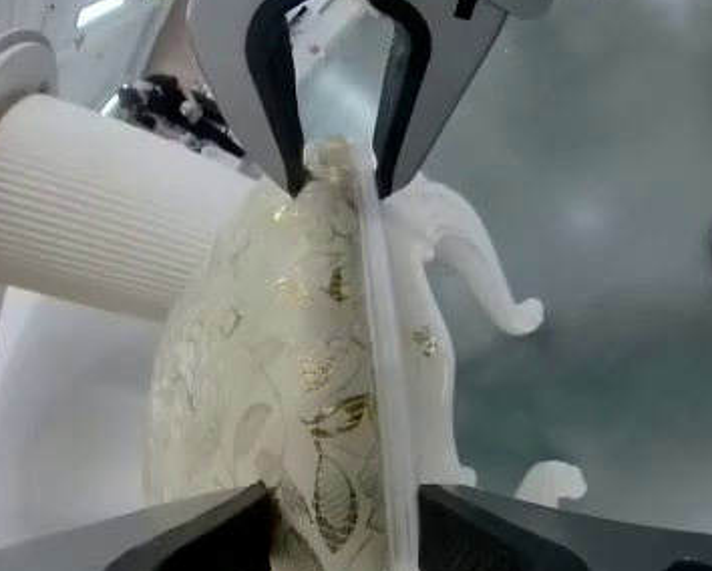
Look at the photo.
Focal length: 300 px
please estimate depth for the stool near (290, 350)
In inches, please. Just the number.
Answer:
3.9
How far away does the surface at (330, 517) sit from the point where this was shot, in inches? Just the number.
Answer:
2.8
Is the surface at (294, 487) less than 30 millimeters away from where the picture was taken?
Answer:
No.
